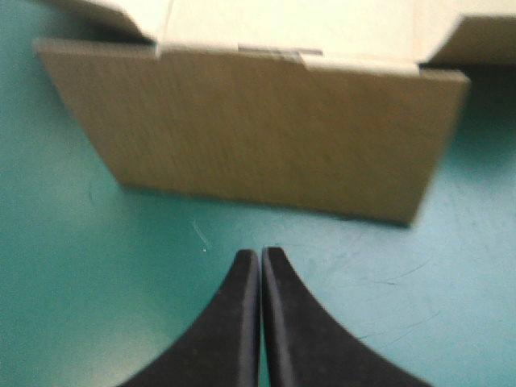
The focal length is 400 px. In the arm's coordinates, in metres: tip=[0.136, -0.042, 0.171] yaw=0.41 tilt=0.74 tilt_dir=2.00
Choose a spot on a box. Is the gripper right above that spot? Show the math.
Box: at (303, 104)
Going straight down, the gripper lands at: (264, 302)
Error right in the image: about 0.021 m
Error up in the image: about 0.074 m
Image right, in the arm's axes = (cos(yaw), sin(yaw)) = (cos(0.41), sin(0.41)) = (0.917, 0.399)
Image up, in the arm's axes = (-sin(yaw), cos(yaw)) = (-0.399, 0.917)
Move = error right * image right + error up * image up = 0.021 * (0.917, 0.399) + 0.074 * (-0.399, 0.917) = (-0.010, 0.076) m
Goal = tip + move = (0.136, -0.042) + (-0.010, 0.076) = (0.126, 0.034) m
Length of the move = sqrt((-0.010)^2 + 0.076^2) = 0.077 m
Lined up (within 0.02 m)? 0.077 >= 0.02, so no
